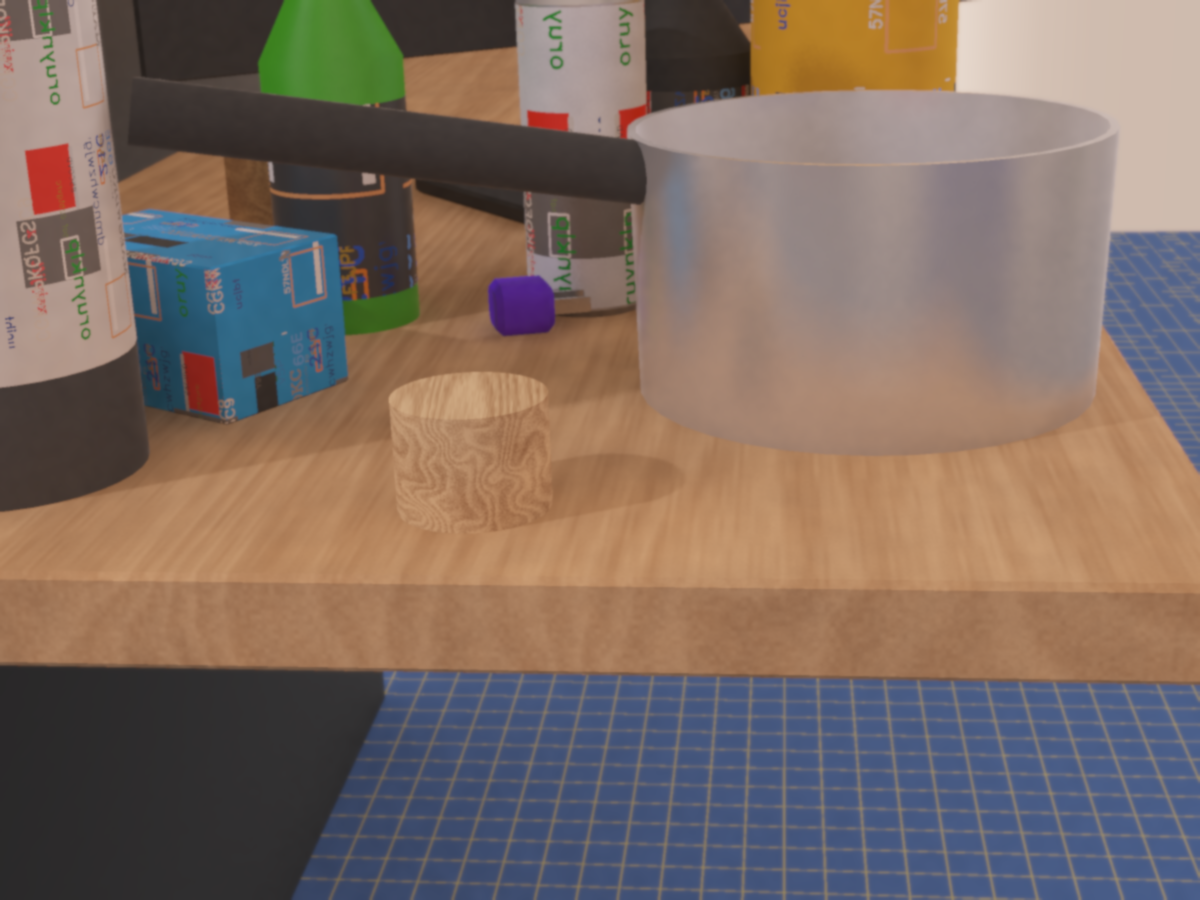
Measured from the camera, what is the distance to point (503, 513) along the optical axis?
51.8cm

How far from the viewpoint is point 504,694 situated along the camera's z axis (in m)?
2.445

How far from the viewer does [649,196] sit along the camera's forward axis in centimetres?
59.4

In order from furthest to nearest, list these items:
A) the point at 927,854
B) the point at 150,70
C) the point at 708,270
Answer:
the point at 927,854
the point at 150,70
the point at 708,270

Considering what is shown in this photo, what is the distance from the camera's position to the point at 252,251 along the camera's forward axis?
62.7cm

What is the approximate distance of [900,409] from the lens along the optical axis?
565 millimetres

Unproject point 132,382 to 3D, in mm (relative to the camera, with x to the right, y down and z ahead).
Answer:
(-153, -22, 574)

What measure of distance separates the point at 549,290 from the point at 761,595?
0.883 ft

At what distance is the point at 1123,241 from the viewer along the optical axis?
4983mm

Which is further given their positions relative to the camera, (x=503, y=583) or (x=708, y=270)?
(x=708, y=270)

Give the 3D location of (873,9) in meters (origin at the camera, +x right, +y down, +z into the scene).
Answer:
(0.110, -0.178, 0.709)

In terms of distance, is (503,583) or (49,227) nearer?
(503,583)

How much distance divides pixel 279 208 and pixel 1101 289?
0.332m

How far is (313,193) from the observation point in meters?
0.714

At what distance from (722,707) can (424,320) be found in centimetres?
170.3

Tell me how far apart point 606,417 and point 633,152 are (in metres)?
0.093

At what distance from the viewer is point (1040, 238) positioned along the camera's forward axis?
559 millimetres
